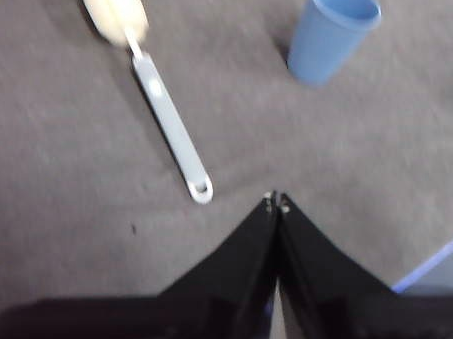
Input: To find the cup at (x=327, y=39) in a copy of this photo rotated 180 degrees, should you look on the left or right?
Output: left
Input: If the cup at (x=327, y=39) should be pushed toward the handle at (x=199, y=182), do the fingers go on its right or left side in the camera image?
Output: right
